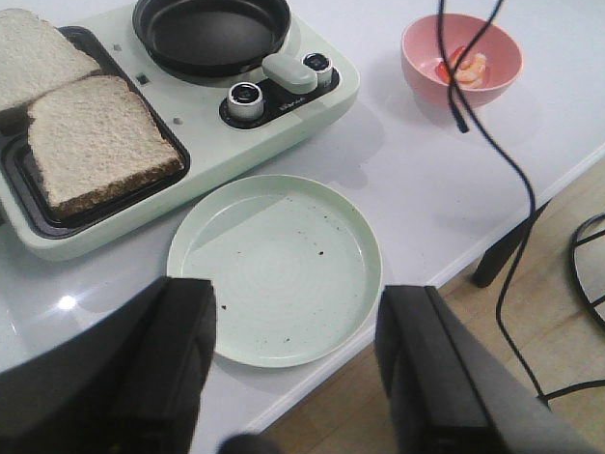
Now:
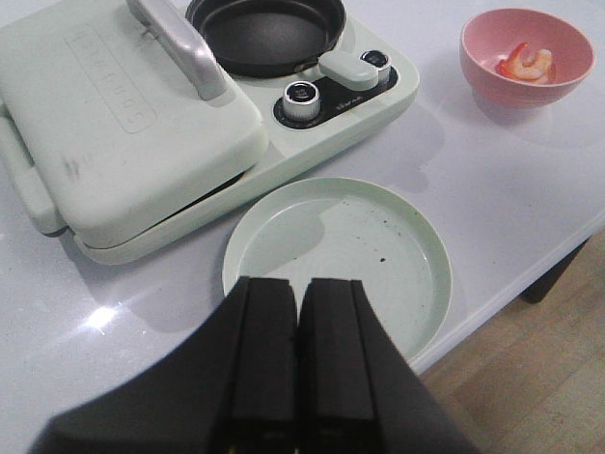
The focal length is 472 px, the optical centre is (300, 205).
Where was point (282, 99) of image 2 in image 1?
[227, 99]
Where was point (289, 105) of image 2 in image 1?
[234, 106]
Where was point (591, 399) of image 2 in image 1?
[533, 377]
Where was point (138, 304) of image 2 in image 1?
[85, 297]
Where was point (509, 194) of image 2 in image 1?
[441, 191]
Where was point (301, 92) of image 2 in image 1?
[245, 93]
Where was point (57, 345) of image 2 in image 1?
[5, 338]
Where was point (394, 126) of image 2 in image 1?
[338, 124]
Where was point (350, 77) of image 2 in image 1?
[291, 81]
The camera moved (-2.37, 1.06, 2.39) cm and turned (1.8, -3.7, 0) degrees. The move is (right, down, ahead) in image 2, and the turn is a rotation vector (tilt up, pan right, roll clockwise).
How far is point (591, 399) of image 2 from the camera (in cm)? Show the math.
In image 1: (533, 377)
Lens distortion: small
Corrected for the turn = (533, 377) rotated by (-1.8, 3.7, 0) degrees = (575, 400)
Disparity in x = 575 - 591 = -16 px
Pixels from centre = 575 - 300 = 275 px
Depth = (focal length * move right - pixels from centre * move ahead) / disparity = (472 * (-2.37) - 275 * 2.39) / (-16) = (-1118.64 - 657.25) / (-16) = -1775.89 / (-16) = 111.0 cm
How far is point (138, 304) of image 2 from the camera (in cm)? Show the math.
In image 1: (85, 297)
Lens distortion: small
Corrected for the turn = (85, 297) rotated by (-1.8, 3.7, 0) degrees = (120, 310)
Disparity in x = 120 - 138 = -18 px
Pixels from centre = 120 - 300 = -180 px
Depth = (focal length * move right - pixels from centre * move ahead) / disparity = (472 * (-2.37) - (-180) * 2.39) / (-18) = (-1118.64 - (-430.2)) / (-18) = -688.44 / (-18) = 38.2 cm
